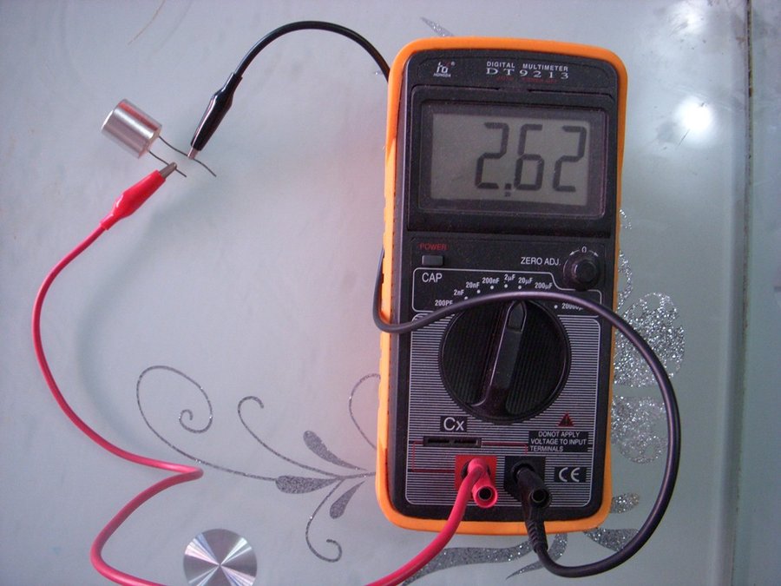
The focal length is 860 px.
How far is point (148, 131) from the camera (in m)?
0.342
